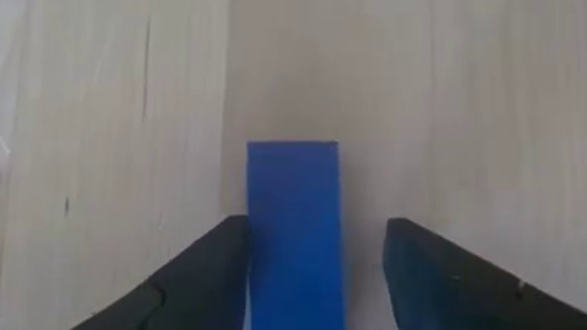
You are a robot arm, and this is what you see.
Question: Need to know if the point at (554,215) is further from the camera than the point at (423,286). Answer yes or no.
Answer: Yes.

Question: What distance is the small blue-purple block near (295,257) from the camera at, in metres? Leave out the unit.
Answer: 0.098

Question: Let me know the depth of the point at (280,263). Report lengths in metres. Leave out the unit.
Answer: 0.098

